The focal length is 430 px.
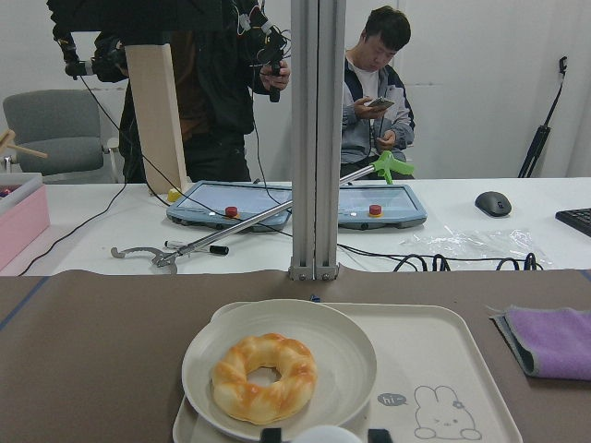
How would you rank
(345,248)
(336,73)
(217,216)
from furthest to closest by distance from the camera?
(217,216)
(345,248)
(336,73)

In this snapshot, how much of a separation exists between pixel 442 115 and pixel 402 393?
2.313 metres

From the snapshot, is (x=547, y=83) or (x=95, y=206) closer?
(x=95, y=206)

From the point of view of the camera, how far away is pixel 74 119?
90.29 inches

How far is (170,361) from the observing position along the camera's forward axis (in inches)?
18.72

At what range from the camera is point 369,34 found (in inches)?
77.17

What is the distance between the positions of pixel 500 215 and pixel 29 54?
7.887 ft

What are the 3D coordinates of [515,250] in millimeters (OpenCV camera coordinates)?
(454, 55, 887)

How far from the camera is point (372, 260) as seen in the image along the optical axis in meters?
0.873

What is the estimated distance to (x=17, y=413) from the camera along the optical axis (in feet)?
1.350

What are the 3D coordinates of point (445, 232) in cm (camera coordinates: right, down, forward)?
(34.4, 1.9, 98.7)

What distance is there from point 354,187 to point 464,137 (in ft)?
5.376

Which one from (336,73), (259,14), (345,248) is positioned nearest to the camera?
(336,73)

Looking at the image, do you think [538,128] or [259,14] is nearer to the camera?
[259,14]

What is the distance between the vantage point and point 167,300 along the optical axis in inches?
22.83

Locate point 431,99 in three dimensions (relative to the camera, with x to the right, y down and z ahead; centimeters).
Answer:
(77.0, -70.9, 243.8)

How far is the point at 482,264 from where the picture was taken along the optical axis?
0.852 m

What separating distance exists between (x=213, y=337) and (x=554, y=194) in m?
1.109

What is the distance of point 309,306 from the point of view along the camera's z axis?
52.3 cm

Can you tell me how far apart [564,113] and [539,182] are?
4.563 ft

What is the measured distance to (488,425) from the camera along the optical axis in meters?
0.397

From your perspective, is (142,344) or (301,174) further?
(301,174)

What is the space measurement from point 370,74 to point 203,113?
997mm
